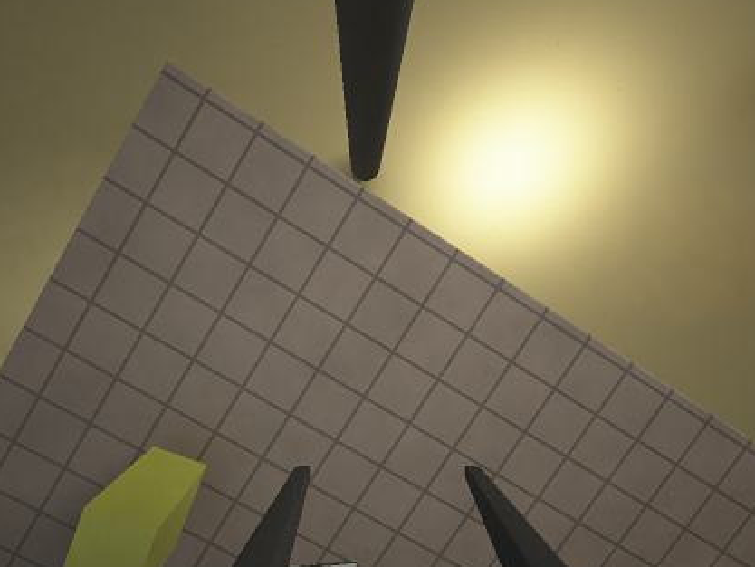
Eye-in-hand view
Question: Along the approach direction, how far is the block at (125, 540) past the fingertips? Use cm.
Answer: around 5.5 centimeters

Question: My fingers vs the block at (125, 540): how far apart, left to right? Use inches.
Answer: 6.5 inches left

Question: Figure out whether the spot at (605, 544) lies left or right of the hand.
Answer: right

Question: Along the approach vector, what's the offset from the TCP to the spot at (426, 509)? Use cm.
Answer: around 12.7 centimeters

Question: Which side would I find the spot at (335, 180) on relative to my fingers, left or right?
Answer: left

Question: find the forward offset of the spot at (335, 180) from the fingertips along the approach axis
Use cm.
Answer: around 12.2 centimeters

